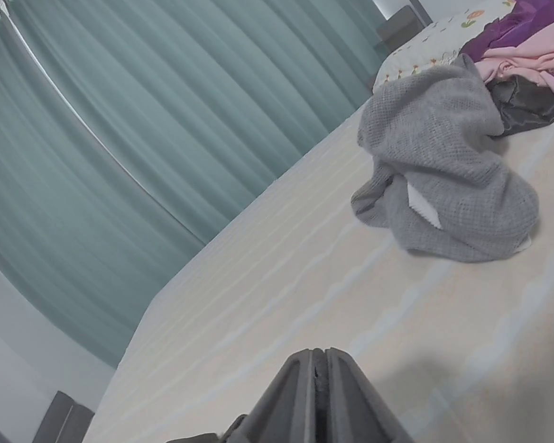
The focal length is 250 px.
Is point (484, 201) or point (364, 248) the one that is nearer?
point (484, 201)

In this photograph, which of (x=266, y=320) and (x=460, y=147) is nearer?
(x=460, y=147)

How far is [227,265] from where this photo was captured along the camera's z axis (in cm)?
62.2

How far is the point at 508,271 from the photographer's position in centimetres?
11.9

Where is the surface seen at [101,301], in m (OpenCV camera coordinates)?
(-1.358, 0.587, 1.643)

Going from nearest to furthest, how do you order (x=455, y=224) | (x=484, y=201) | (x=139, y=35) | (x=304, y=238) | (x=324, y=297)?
(x=484, y=201)
(x=455, y=224)
(x=324, y=297)
(x=304, y=238)
(x=139, y=35)

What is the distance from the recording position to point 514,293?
0.107 meters

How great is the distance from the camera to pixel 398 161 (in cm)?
19.2

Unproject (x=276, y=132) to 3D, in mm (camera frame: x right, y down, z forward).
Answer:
(-8, -491, 1322)

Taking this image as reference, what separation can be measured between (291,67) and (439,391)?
1441mm

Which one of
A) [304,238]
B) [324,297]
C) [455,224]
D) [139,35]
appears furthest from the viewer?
[139,35]

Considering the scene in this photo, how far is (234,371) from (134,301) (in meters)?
1.755

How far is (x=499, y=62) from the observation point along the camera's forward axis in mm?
198

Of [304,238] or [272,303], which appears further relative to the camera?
[304,238]

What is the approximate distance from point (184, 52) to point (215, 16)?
25.4cm

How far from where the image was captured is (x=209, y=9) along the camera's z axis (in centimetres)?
106.7

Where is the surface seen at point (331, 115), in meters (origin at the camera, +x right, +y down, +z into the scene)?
(0.294, -0.600, 1.298)

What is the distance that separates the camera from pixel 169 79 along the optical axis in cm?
118.7

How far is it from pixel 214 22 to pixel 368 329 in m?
1.526

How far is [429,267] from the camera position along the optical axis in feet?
0.580

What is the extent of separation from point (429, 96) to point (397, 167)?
0.245 ft

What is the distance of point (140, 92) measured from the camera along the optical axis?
1.199 meters

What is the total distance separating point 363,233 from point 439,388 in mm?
198
